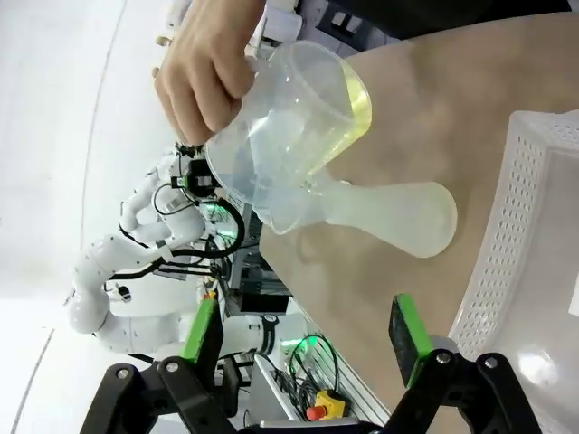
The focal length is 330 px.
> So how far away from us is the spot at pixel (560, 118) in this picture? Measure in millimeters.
around 203 millimetres
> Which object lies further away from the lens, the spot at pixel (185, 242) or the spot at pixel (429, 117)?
the spot at pixel (185, 242)
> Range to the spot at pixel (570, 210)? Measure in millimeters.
around 246 millimetres
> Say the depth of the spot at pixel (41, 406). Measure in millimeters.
around 2011 millimetres
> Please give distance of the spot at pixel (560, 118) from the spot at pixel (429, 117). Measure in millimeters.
around 262 millimetres
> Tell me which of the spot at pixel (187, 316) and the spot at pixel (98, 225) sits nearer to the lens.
the spot at pixel (187, 316)
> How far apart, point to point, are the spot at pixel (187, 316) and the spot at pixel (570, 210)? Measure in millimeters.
around 914 millimetres
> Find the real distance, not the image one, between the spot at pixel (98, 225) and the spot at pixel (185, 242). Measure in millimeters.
around 3674 millimetres
